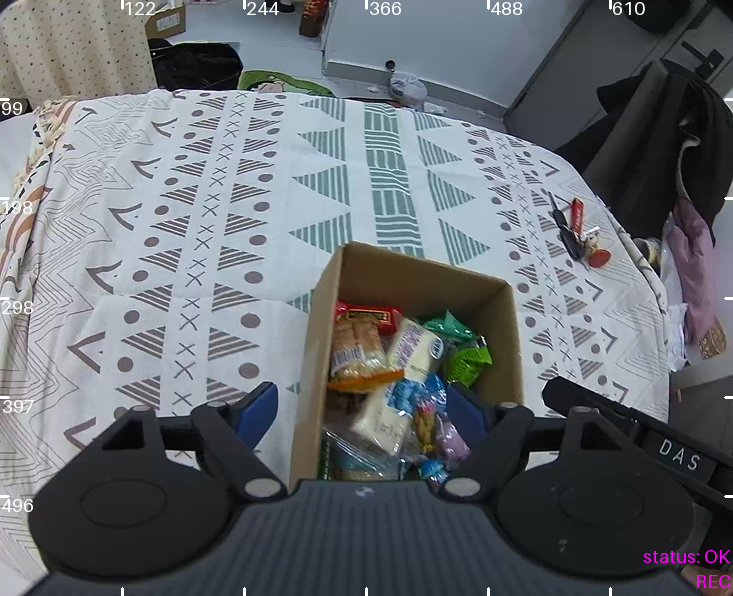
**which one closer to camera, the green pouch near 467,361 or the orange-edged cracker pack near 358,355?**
The orange-edged cracker pack.

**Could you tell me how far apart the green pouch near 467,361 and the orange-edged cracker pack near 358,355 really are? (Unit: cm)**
11 centimetres.

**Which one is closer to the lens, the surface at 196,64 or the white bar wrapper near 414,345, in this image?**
The white bar wrapper near 414,345.

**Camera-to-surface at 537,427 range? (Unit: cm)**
9 centimetres.

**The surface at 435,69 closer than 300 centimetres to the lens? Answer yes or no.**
Yes.

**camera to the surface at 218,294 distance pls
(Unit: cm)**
31 centimetres.

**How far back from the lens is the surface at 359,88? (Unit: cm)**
124 centimetres.

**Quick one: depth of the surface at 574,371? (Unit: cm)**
38 centimetres.

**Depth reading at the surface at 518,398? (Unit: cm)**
24 centimetres.

